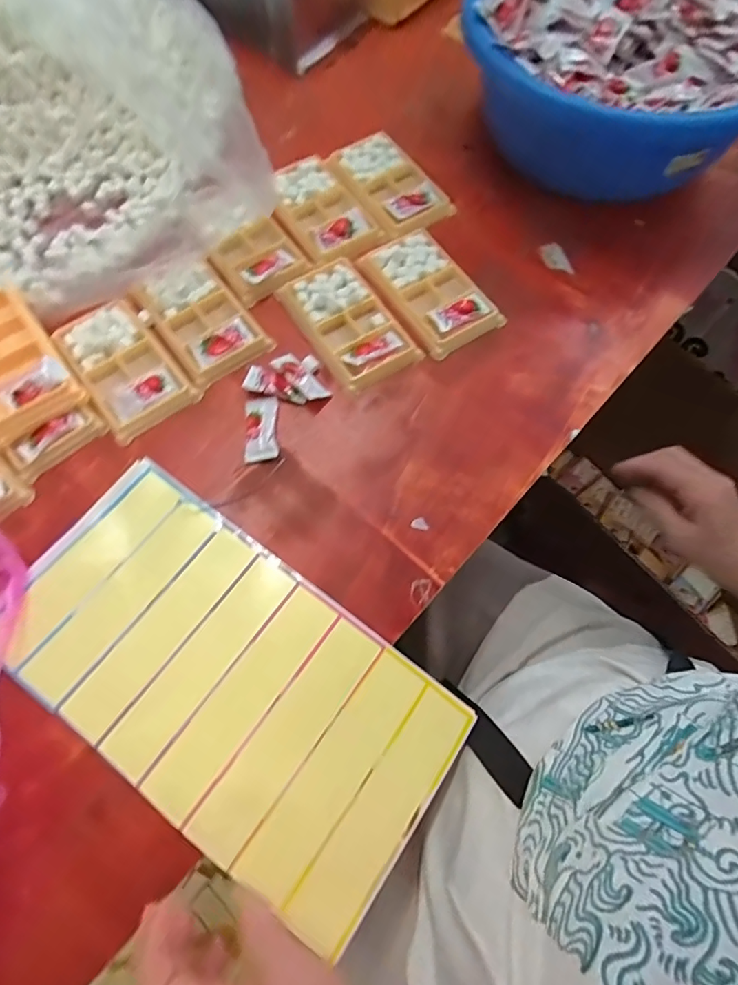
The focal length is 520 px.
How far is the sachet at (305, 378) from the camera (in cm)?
45.9
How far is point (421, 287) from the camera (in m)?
0.486
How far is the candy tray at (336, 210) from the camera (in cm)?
53.1
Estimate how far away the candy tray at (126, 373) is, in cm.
45.6
